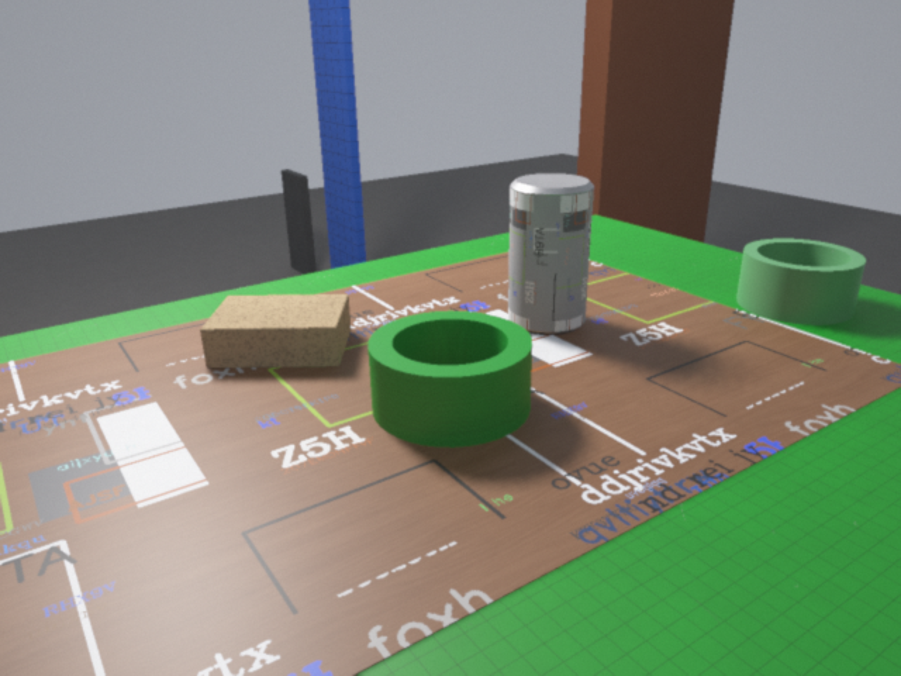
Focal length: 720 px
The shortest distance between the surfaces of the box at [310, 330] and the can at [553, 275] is 13 cm.
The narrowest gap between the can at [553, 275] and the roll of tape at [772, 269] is 15 cm.
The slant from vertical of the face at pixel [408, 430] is 0°.
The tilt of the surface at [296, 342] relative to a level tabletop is 90°.
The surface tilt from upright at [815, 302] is 0°.
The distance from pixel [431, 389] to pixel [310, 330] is 15 cm.
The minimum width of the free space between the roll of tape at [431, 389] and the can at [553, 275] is 8 cm.
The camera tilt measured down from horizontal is 23°.
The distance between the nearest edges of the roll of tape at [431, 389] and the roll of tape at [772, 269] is 26 cm.
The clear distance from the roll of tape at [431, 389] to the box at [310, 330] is 5 cm.
